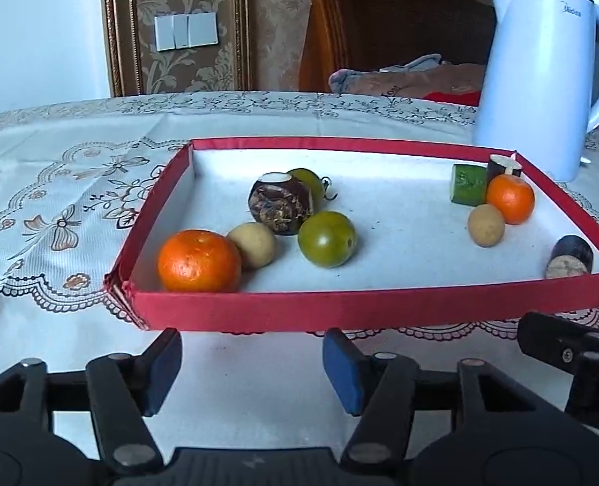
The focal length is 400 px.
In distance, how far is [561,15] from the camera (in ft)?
1.053

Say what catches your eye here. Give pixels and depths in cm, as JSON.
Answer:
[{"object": "white electric kettle", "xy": [547, 72], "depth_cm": 36.0}, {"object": "shallow red tray", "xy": [365, 305], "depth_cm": 19.2}, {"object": "wooden chair", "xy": [365, 19], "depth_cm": 124.0}, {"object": "green fruit", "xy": [327, 239], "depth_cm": 23.4}, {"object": "tan longan", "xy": [253, 244], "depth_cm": 23.3}]

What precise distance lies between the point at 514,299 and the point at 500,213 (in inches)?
3.61

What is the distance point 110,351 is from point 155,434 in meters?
0.056

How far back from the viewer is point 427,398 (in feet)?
0.309

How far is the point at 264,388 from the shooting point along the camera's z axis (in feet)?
0.569

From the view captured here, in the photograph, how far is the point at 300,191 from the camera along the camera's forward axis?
259 millimetres

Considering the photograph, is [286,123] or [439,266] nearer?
[439,266]

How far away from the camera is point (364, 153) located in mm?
350

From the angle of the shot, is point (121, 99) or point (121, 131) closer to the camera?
point (121, 131)

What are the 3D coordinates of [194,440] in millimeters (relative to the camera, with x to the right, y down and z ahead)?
(-41, 82, 147)

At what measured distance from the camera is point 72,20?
72.1 centimetres

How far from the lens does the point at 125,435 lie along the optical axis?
0.202ft

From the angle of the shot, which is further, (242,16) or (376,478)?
(242,16)

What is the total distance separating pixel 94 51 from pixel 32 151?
52.2 centimetres

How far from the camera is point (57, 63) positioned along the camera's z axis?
2.493ft

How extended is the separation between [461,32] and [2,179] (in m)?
2.087

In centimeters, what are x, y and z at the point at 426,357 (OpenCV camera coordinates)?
(6.6, 5.8, 19.3)
